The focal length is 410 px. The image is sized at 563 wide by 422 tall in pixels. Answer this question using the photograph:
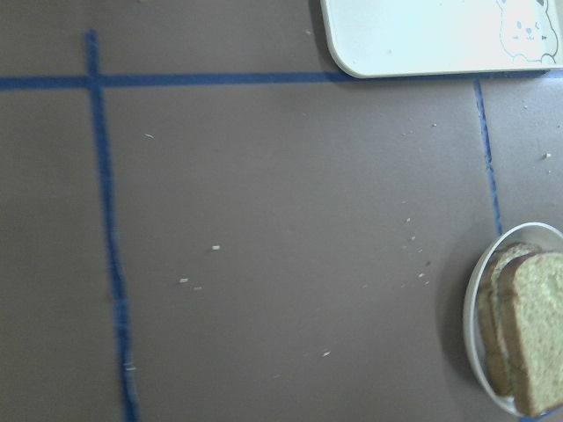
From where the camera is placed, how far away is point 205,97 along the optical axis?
0.350 metres

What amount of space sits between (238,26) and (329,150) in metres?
0.140

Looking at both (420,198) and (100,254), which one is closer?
(100,254)

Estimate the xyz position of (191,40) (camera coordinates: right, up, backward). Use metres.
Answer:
(-0.077, 0.148, -0.349)

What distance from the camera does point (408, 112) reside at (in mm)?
441

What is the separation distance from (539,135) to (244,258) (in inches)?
16.86

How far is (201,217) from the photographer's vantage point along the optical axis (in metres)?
0.341

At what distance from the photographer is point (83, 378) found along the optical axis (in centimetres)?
29.6

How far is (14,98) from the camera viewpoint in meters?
0.292

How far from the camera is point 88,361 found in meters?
0.298

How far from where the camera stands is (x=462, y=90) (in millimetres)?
476

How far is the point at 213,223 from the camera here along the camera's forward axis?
34.5 cm

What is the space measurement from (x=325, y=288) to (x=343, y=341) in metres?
0.053

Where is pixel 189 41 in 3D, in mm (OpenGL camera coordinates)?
(-79, 146, -348)

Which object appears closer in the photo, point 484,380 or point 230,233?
point 230,233

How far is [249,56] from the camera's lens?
369 mm

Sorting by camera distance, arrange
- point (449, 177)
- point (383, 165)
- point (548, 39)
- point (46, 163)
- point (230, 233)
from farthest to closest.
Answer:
point (548, 39) → point (449, 177) → point (383, 165) → point (230, 233) → point (46, 163)

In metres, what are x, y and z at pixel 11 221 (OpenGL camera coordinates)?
(-0.189, -0.005, -0.286)

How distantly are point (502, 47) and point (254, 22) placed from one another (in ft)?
1.074

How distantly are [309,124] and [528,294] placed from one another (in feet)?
0.929

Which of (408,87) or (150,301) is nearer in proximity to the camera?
(150,301)

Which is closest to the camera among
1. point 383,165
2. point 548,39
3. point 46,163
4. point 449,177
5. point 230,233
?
point 46,163

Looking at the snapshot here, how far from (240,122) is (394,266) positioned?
0.210 meters
